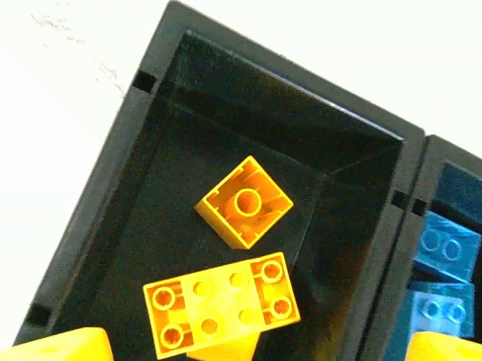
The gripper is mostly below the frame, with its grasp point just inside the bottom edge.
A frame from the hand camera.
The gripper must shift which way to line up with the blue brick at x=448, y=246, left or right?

right

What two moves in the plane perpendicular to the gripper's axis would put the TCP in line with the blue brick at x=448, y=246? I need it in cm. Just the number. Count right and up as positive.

11.3, -5.0

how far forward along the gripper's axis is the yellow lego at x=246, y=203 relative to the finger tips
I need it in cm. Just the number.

11.6

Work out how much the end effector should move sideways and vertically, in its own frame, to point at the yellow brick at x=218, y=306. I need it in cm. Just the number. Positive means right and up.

-1.8, -4.1

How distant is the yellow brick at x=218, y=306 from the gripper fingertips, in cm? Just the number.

7.8

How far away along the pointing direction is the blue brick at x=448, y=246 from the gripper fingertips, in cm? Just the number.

13.0

